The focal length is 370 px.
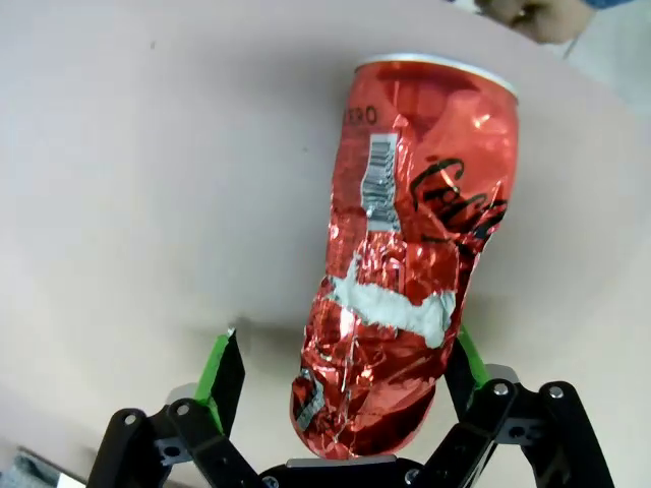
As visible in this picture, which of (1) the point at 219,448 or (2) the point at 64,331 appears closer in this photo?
(1) the point at 219,448

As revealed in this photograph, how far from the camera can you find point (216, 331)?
0.14m

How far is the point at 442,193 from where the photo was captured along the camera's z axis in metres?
0.09

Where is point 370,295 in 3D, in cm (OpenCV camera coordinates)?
(1.4, 1.1, 9.9)

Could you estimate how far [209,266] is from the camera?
13.3cm

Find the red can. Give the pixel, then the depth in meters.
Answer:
[412,245], 0.094 meters

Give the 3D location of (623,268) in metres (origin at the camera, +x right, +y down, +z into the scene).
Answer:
(0.138, 0.007, 0.127)

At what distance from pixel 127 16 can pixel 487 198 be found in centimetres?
13.3

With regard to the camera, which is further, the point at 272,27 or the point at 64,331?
the point at 64,331

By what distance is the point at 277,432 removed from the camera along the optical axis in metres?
0.17

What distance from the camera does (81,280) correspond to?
0.14 metres

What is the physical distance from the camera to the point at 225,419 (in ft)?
0.36

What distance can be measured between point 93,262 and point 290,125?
97 millimetres

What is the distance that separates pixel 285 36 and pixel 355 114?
0.04m

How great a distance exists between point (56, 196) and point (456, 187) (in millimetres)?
147

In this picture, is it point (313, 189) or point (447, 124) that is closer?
point (447, 124)

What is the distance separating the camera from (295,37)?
0.10 m

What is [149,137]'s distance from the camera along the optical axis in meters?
0.12
